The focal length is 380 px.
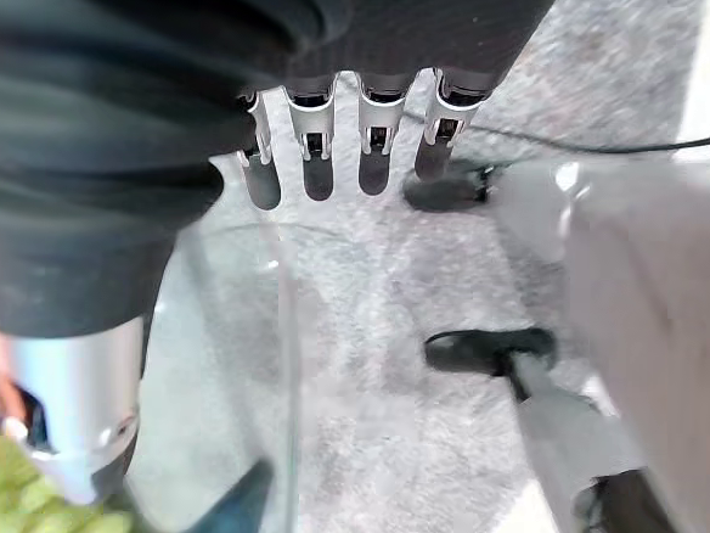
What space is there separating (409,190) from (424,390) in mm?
349

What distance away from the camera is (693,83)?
536 mm

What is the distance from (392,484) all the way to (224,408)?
1.177 ft

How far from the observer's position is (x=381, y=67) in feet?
0.27

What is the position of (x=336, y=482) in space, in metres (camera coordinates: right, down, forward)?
(-0.037, 0.427, 0.742)

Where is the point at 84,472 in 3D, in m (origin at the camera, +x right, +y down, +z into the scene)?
(-0.049, 0.037, 0.066)

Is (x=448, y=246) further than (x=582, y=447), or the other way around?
(x=448, y=246)

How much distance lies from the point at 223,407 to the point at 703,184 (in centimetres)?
76.5

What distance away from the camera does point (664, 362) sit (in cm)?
16.4

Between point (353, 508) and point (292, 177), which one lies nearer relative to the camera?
point (292, 177)

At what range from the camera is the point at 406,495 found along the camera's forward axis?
0.73 m

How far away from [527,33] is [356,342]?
619 mm

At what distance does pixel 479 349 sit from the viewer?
612 mm

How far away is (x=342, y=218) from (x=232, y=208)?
19.0 cm

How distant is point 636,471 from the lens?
11.52 inches

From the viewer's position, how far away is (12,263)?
4.5cm

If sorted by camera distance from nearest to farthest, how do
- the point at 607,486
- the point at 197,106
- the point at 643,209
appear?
the point at 197,106
the point at 643,209
the point at 607,486

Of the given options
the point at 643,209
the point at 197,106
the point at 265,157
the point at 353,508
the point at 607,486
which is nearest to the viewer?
the point at 197,106

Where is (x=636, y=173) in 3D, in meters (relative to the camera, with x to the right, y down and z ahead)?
(0.156, -0.051, 0.221)

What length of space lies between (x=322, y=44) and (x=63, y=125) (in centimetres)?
4.4

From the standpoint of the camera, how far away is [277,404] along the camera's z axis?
2.353 ft

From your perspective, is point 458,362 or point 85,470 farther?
point 458,362

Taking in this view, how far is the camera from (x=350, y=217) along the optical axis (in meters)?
0.62
